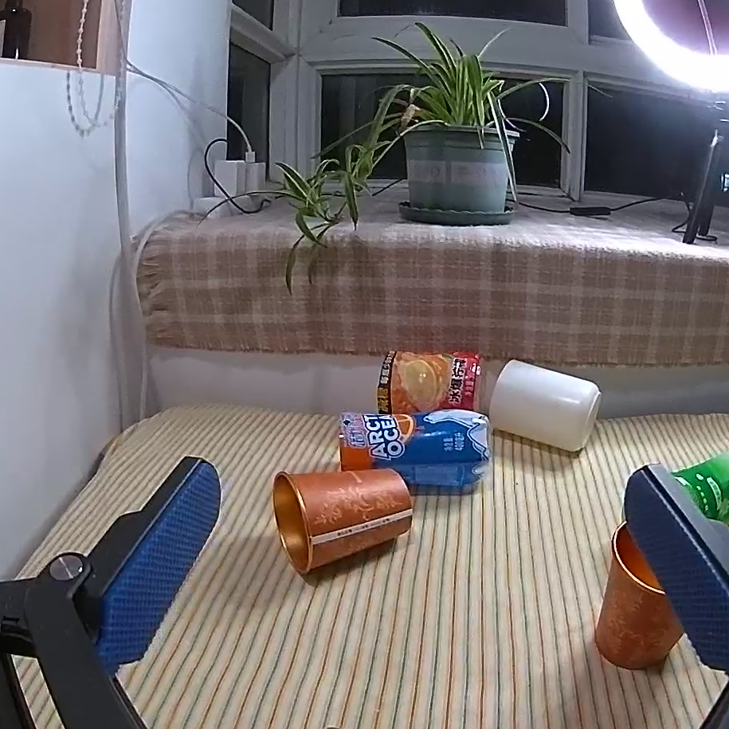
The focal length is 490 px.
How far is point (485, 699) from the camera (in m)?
0.211
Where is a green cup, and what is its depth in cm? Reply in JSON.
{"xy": [723, 485], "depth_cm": 30.5}
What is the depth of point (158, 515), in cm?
8.0
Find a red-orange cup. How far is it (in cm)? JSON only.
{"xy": [328, 518], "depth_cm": 28.9}
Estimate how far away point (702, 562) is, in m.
0.069
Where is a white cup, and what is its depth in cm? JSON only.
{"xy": [545, 406], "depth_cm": 44.4}
